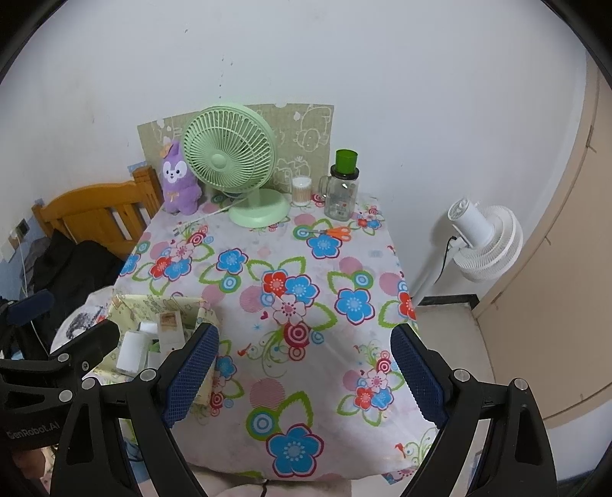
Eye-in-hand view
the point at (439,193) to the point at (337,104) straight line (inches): 18.4
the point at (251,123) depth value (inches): 14.8
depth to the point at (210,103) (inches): 19.7
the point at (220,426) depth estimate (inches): 11.4
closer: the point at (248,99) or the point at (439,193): point at (248,99)
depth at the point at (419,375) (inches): 3.2
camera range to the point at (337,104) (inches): 20.5
